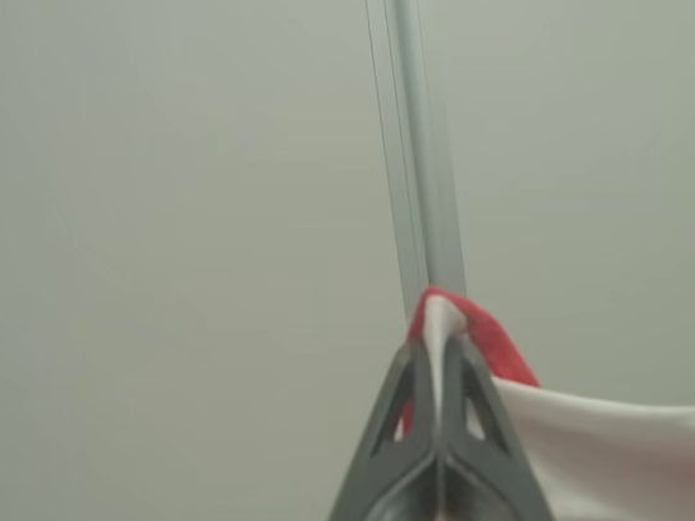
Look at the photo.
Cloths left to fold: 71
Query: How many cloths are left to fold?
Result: There are 71 cloths left to fold.
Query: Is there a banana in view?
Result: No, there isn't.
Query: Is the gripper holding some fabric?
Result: Yes, the gripper is holding a piece of fabric.
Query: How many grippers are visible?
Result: Just one.
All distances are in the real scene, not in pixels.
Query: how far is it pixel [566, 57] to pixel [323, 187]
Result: 33.5 cm.
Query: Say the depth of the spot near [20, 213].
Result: 51.8 cm.
